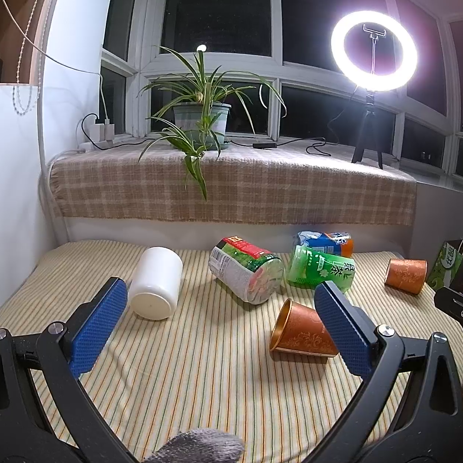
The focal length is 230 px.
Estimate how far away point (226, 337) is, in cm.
28.0
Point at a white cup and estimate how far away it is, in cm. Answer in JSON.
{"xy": [155, 288], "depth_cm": 28.3}
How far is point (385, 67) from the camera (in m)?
0.399
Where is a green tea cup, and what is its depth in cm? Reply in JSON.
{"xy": [321, 267], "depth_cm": 35.1}
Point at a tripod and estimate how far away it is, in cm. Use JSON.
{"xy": [371, 93], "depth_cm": 45.9}
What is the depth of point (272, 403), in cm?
18.5
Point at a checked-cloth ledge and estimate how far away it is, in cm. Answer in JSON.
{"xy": [236, 186], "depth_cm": 44.9}
